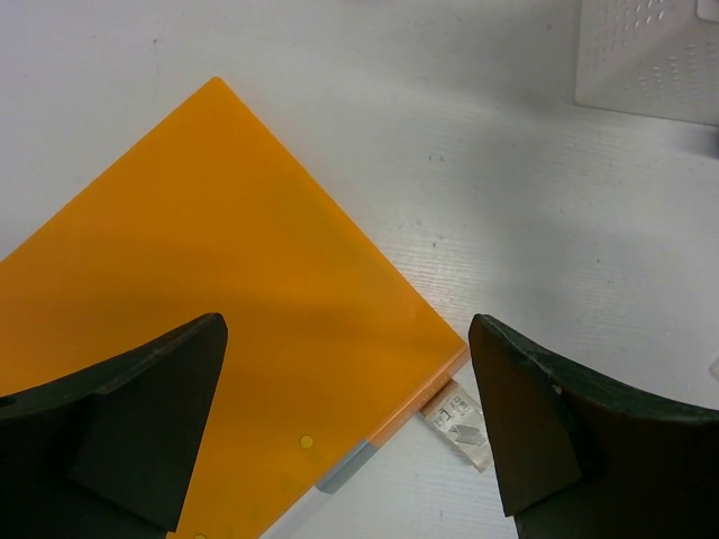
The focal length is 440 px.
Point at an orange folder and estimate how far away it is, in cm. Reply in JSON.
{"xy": [192, 282], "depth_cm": 26.8}
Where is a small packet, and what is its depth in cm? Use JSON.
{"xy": [460, 421], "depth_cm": 27.6}
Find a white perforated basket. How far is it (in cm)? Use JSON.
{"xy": [652, 51], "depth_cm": 23.7}
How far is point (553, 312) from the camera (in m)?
0.30
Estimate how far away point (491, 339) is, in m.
0.12
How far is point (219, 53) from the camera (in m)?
0.28
